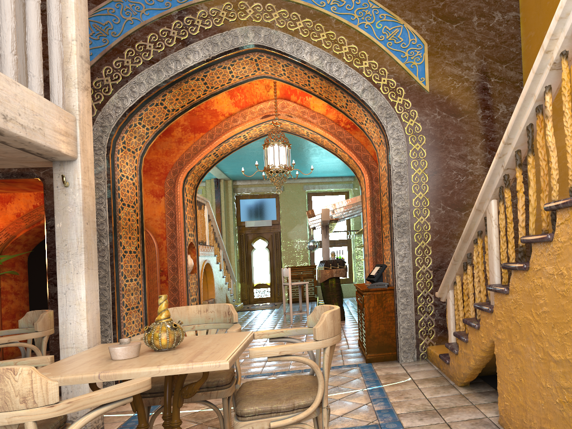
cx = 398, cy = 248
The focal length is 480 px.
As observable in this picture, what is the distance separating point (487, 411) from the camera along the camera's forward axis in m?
4.38

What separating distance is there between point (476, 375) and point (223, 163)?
11.4 m

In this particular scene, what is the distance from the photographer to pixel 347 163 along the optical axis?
422 inches

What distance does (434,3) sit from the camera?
6803 mm

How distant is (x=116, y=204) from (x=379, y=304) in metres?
3.71

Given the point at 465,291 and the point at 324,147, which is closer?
the point at 465,291

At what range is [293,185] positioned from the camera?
56.4 ft

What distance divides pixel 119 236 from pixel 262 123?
13.8 ft

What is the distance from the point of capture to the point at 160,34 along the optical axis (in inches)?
243

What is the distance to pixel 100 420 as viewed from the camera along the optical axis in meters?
4.19

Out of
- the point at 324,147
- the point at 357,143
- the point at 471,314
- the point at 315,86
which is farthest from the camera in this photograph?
the point at 324,147

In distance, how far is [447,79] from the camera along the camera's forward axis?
681cm

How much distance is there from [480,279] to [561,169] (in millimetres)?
2336

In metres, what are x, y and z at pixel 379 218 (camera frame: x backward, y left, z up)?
(-9.82, 0.45, 0.62)

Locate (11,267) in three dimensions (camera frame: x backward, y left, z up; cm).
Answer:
(-895, 731, -36)

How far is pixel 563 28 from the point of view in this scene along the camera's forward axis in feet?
9.21

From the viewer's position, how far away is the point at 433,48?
6.79 metres

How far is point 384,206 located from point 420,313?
1.75m

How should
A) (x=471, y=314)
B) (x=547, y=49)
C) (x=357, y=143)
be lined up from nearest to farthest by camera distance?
1. (x=547, y=49)
2. (x=471, y=314)
3. (x=357, y=143)

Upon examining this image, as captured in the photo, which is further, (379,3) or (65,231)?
(379,3)

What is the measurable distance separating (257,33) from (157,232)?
15.3 feet

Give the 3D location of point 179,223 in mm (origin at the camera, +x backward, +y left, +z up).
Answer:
(-9097, 4237, 487)

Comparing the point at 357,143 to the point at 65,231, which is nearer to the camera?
the point at 65,231
